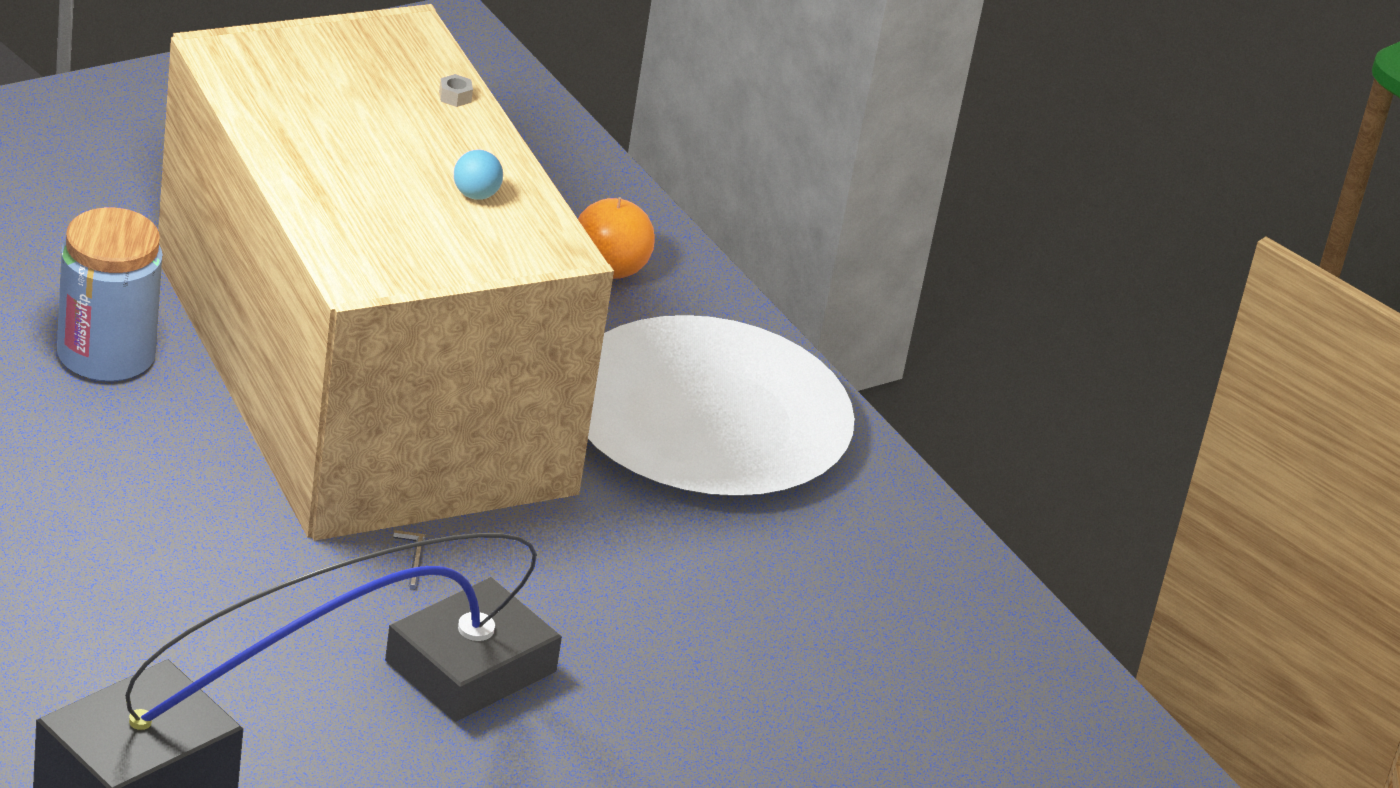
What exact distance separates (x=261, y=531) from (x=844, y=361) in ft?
5.722

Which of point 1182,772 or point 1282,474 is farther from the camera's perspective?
point 1282,474

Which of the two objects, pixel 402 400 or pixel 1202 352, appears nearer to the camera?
pixel 402 400

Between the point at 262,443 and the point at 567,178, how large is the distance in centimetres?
50.9

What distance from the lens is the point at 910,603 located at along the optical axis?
120.56 inches

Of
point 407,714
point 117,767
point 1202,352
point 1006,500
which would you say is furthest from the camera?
point 1202,352

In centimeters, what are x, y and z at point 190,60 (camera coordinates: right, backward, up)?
(-42.0, -313.2, 27.5)

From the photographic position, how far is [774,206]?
4.644 m

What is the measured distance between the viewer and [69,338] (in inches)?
122.98

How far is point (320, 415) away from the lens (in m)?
2.948

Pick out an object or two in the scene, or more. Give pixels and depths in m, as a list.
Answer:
- plate (717, 406): 3.228 m
- nut (455, 90): 3.127 m

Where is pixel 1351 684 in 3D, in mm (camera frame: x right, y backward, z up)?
(672, -3917, -299)

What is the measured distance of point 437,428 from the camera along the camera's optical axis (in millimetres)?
3002

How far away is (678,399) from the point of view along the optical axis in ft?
10.591

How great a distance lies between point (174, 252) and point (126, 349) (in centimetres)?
14.5

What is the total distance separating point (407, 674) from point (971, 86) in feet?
8.513

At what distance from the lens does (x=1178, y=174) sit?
523.2 centimetres

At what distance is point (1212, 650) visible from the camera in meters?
4.030
